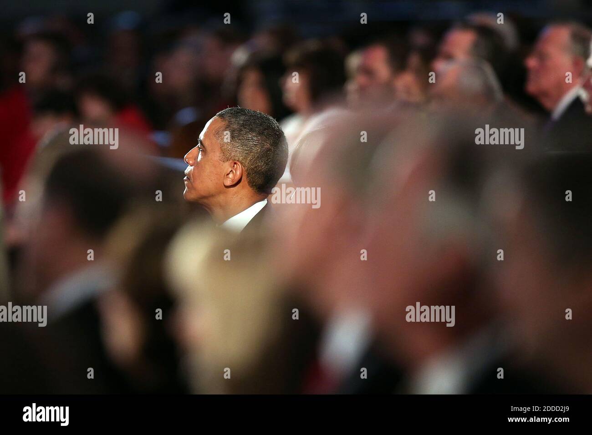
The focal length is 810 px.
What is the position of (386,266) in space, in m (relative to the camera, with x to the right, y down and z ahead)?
(0.33, 0.18, 2.92)

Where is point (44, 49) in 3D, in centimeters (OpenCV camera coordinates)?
(-116, -78, 375)

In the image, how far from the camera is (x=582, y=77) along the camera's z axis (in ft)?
9.59

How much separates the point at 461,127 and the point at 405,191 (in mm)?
315

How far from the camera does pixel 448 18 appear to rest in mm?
3406

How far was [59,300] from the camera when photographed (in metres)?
3.10

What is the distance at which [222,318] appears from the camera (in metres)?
2.92

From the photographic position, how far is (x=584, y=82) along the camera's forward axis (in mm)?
2877

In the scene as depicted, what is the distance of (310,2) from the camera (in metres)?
3.96

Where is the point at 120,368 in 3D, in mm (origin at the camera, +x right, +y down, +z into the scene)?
(-659, 570, 3047)

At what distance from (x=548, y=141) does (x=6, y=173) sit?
7.20 feet

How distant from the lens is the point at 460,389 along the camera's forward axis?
2.84 metres

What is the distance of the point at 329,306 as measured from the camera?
9.52 ft

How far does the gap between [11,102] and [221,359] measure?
1.62 metres

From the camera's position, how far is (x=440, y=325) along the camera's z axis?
9.56ft

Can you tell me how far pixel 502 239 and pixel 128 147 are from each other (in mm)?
1487

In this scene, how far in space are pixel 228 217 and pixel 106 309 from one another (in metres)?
0.91

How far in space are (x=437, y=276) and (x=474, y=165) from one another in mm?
425
